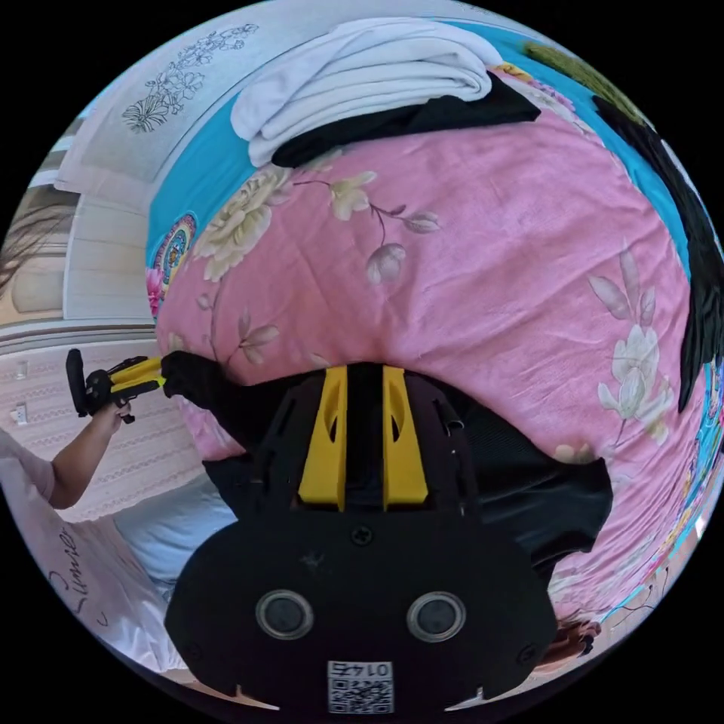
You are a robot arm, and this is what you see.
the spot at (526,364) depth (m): 0.117
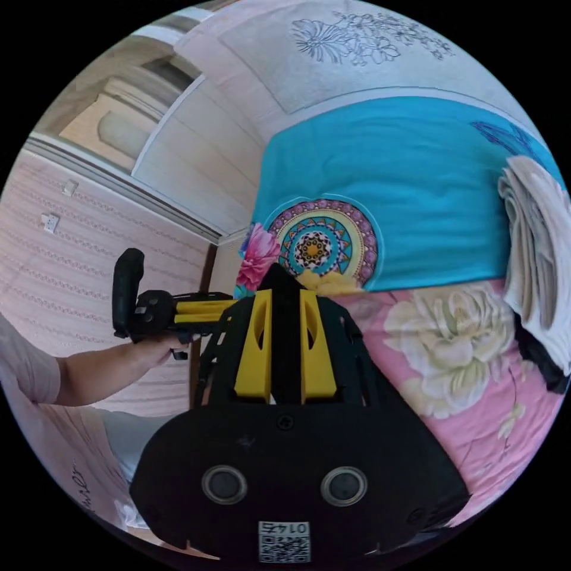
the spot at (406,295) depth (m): 0.147
